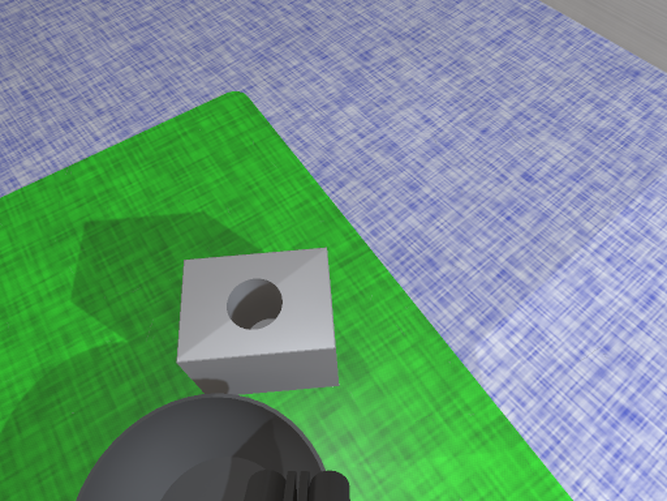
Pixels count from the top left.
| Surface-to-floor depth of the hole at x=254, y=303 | 5.7 cm |
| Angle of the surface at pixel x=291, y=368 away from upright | 0° |
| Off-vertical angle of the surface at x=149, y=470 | 38° |
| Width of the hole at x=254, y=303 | 3.0 cm |
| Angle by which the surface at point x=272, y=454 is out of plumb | 42° |
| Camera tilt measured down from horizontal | 60° |
